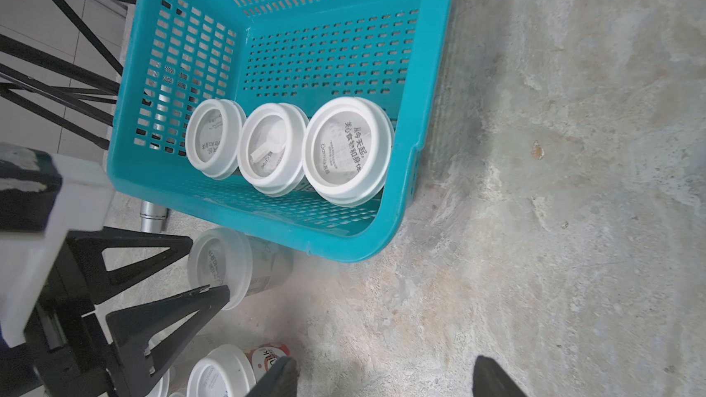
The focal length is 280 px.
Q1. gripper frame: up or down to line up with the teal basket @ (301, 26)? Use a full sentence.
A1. To aim directly at the teal basket @ (301, 26), the end effector must shift, in its own frame, up.

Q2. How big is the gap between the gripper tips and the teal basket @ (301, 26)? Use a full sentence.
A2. Measured from the fingertips, the teal basket @ (301, 26) is 368 mm away.

